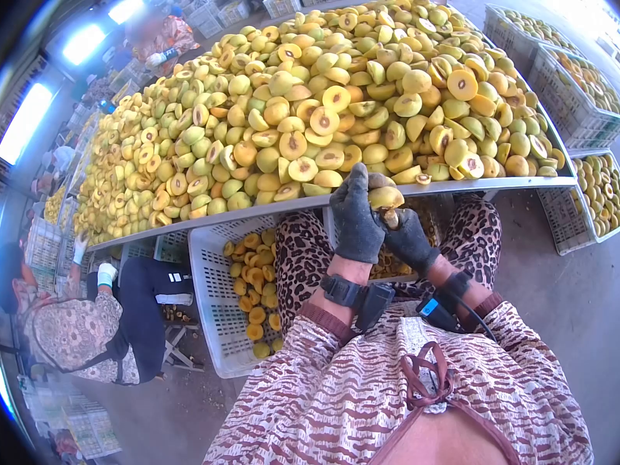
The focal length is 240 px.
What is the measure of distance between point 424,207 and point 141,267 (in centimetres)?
98.6

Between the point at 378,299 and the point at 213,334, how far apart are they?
594mm

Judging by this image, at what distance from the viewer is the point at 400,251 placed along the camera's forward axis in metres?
0.351

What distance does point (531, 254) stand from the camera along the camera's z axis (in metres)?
0.617

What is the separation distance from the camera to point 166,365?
920 mm

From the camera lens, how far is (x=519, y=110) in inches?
13.63

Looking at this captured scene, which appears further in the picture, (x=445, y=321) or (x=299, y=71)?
(x=299, y=71)

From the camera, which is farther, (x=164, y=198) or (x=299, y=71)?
(x=164, y=198)

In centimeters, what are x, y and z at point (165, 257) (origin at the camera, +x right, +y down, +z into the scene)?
(-65.9, 10.6, 93.2)

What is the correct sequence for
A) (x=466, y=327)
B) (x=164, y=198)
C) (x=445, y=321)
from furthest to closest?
(x=164, y=198) > (x=445, y=321) > (x=466, y=327)

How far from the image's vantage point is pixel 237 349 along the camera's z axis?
2.448 ft

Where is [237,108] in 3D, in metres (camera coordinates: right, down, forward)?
(-0.192, -0.318, 0.534)

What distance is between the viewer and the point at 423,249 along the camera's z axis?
1.123 ft

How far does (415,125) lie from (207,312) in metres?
0.775

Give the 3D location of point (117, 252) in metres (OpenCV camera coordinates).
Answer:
(-1.073, 0.096, 0.988)

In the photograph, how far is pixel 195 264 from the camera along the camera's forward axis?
742mm

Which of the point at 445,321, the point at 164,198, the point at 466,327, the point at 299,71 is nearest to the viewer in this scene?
the point at 466,327

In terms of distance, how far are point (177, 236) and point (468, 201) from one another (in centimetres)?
109.8

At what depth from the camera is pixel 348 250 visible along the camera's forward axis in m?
0.323

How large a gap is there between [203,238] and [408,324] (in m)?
0.759

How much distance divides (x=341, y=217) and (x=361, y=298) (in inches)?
4.60

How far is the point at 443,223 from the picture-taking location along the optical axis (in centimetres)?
62.3
